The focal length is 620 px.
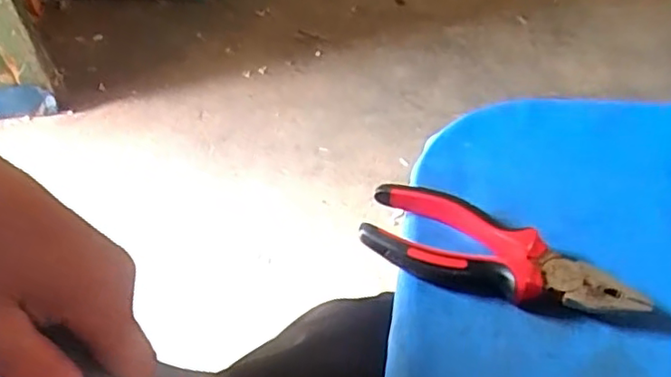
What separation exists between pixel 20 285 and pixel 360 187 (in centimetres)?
100.6

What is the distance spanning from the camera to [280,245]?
3.798ft

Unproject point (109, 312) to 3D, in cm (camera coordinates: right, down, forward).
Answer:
(-9.9, 5.4, 27.0)

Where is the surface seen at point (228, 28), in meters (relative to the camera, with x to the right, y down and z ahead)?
(-0.291, -0.435, 1.687)

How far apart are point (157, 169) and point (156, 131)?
3.51 inches

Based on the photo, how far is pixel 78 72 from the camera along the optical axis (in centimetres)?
151.0

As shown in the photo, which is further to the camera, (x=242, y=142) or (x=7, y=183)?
(x=242, y=142)

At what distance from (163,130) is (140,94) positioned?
0.500 ft

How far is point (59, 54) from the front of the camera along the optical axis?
168.4 centimetres

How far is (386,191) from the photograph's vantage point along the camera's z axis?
0.389 meters

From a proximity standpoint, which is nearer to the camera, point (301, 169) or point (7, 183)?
point (7, 183)

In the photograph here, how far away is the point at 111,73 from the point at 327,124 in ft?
2.113

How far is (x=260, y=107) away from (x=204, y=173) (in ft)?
0.750

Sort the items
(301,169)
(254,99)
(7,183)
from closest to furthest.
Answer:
(7,183) < (301,169) < (254,99)

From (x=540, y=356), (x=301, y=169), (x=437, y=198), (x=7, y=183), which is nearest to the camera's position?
(x=7, y=183)

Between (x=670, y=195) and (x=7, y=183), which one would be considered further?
(x=670, y=195)

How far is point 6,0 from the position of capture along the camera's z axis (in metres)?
1.195

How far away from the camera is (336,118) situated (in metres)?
1.381

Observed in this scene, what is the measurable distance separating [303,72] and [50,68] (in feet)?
1.882

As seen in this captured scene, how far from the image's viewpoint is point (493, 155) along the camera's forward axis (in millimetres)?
420

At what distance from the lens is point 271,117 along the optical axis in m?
1.413

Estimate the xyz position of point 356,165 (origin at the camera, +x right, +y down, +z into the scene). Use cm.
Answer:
(4.3, -4.8, 128.9)

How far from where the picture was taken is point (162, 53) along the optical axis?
5.267 ft
